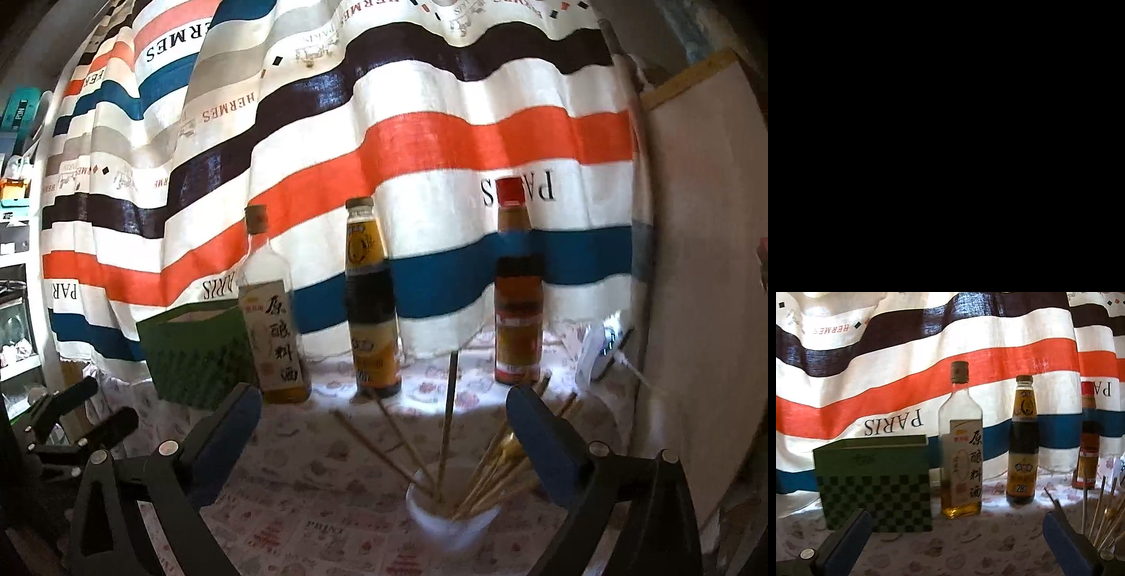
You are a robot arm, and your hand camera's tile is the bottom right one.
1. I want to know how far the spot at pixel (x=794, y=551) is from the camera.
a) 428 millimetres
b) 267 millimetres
b) 267 millimetres
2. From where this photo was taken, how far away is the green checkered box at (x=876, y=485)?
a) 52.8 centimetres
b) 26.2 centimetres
b) 26.2 centimetres
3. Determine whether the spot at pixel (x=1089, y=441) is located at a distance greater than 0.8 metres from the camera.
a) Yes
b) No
b) No
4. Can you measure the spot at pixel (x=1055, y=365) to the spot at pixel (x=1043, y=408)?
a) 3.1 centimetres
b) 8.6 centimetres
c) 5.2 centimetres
b) 8.6 centimetres
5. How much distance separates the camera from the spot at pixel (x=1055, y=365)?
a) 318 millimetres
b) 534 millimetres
a) 318 millimetres
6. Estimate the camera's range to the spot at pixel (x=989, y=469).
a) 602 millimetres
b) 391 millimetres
b) 391 millimetres
